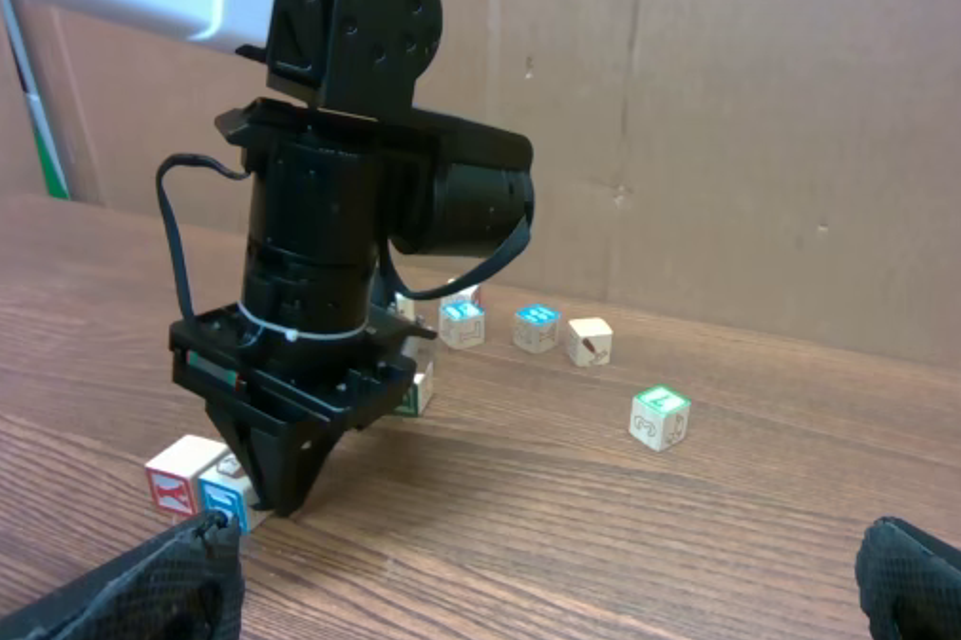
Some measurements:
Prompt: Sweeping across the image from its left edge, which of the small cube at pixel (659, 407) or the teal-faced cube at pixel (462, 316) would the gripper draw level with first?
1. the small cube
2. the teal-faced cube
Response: 2.

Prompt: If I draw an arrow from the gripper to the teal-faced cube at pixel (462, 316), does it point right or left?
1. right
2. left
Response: 2.

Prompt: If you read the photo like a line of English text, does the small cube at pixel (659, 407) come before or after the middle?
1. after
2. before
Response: 1.

